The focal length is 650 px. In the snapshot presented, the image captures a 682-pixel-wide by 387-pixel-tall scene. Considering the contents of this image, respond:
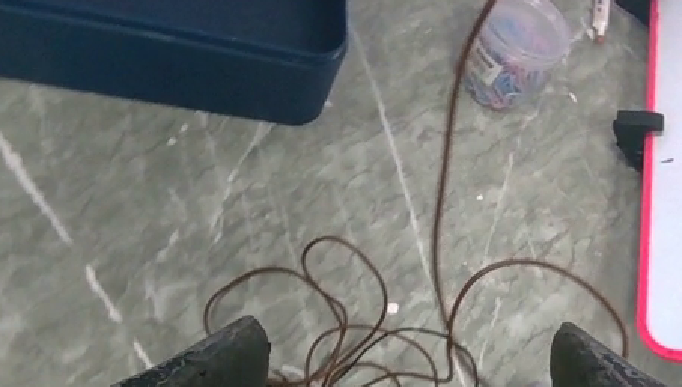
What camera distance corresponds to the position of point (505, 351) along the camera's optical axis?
1.151 ft

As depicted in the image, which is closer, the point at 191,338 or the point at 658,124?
the point at 191,338

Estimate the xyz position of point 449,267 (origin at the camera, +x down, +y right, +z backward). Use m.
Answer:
(0.042, 0.063, -0.368)

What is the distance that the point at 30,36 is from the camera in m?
0.326

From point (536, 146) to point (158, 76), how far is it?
0.239 metres

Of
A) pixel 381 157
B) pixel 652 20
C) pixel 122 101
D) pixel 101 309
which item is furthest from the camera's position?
pixel 652 20

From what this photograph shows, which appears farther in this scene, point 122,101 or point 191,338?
point 122,101

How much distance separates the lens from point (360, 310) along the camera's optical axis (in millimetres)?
341

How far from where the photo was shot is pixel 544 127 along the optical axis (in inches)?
17.42

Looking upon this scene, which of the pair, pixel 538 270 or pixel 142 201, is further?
pixel 538 270

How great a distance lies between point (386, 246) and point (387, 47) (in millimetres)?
144

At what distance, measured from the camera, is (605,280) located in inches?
15.49

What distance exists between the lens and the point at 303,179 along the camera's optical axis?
37.0 cm

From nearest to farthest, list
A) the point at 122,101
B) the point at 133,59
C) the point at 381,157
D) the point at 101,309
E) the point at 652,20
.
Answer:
the point at 101,309
the point at 133,59
the point at 122,101
the point at 381,157
the point at 652,20

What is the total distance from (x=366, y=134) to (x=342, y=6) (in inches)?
2.88

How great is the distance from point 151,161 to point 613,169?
0.302 m

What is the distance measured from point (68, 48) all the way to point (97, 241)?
9.1 centimetres

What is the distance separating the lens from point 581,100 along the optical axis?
1.530 ft

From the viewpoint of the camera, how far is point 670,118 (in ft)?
1.384

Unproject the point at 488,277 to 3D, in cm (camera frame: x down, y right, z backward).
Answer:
(4.9, 8.7, -37.1)

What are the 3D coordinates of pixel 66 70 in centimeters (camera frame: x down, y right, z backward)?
(-5.9, -13.1, -34.5)

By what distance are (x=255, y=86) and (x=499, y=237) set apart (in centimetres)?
16.5

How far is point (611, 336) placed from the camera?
1.230 ft
